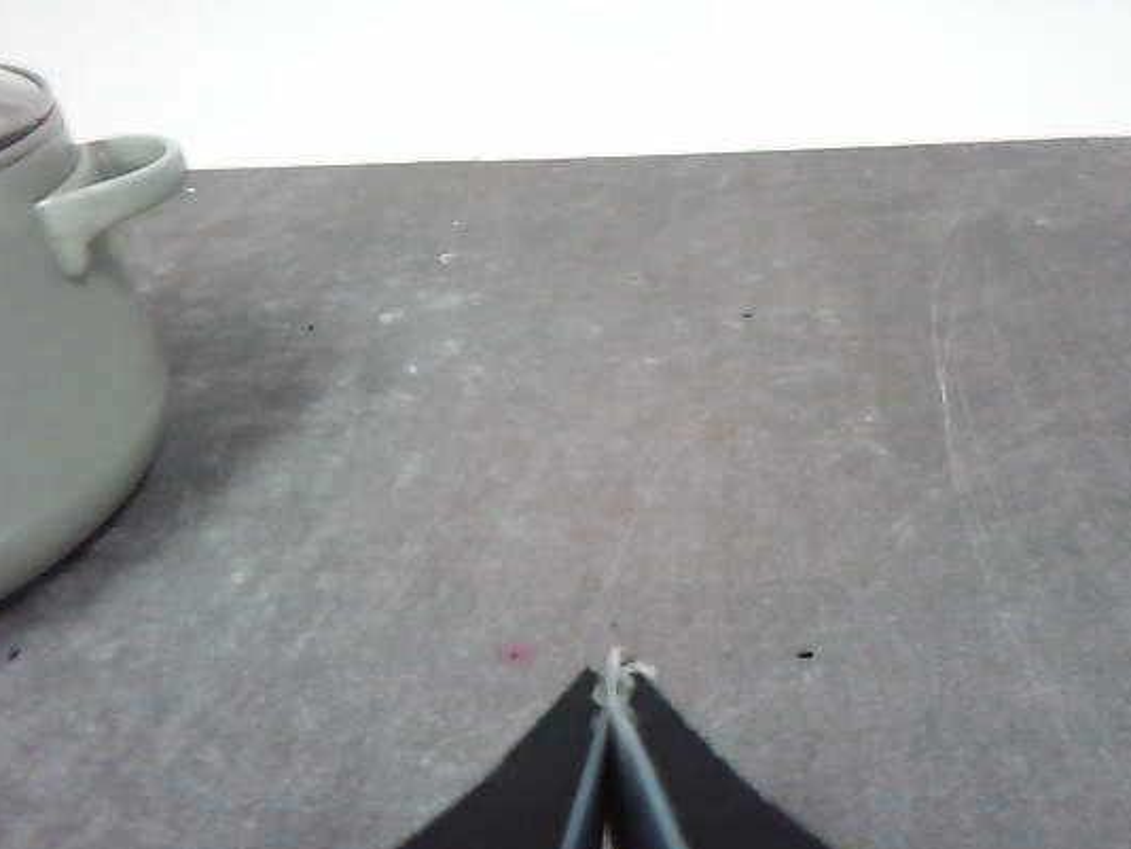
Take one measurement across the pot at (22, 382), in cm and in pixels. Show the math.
Physical size ≈ 15.4 cm
Edges: (56, 100), (56, 562)
Apparent size = 562 - 100 = 462 px
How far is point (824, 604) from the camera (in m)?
0.304
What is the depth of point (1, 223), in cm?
27.6
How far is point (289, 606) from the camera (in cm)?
31.4
